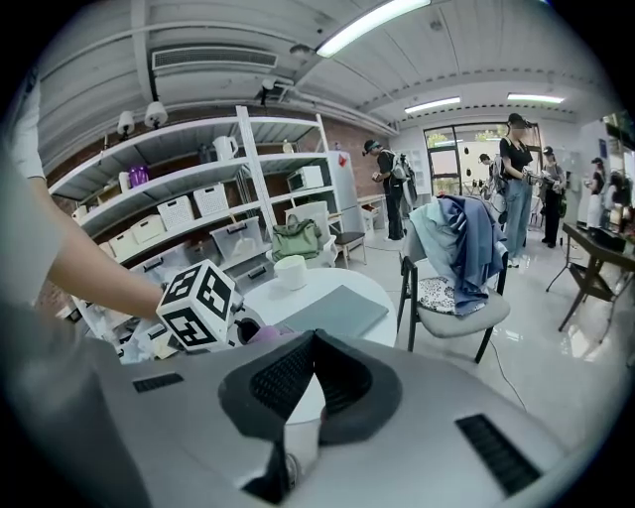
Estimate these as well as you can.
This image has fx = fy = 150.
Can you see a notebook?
Yep
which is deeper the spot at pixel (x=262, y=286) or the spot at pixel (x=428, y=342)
It would be the spot at pixel (x=428, y=342).
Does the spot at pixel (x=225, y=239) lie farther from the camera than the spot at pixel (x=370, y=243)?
Nope
